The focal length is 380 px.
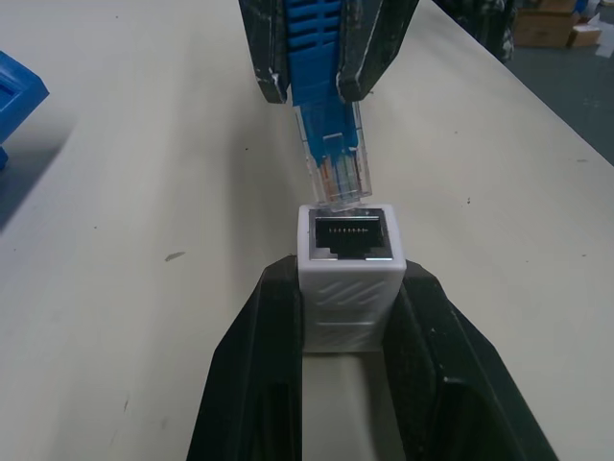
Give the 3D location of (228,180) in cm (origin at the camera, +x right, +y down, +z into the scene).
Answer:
(-3.1, -2.0, 14.9)

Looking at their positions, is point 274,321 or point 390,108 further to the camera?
point 390,108

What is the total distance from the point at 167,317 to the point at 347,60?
0.080m

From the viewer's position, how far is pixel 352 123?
3.17 inches

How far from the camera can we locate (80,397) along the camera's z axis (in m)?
0.090

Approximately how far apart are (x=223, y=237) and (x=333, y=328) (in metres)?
0.057

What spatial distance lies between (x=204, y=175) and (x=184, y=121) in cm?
4.8

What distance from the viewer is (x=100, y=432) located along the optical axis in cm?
8.4

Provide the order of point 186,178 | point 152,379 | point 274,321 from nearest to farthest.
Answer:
1. point 274,321
2. point 152,379
3. point 186,178

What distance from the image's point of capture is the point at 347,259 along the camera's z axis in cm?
7.5

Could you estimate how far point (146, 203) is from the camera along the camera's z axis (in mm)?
141

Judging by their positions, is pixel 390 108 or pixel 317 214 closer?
pixel 317 214

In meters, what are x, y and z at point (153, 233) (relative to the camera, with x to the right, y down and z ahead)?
(-0.052, 0.001, 0.128)

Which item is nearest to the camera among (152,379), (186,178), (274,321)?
(274,321)

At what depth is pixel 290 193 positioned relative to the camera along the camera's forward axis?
14.2cm

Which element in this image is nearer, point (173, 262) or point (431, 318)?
point (431, 318)

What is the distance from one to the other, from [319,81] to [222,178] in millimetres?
80

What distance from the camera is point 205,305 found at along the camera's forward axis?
10.6 centimetres

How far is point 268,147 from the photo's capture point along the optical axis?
0.165 metres

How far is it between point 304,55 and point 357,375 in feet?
0.240

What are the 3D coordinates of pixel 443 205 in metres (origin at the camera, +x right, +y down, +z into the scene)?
(0.050, -0.010, 0.138)

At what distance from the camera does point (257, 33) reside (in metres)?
0.078
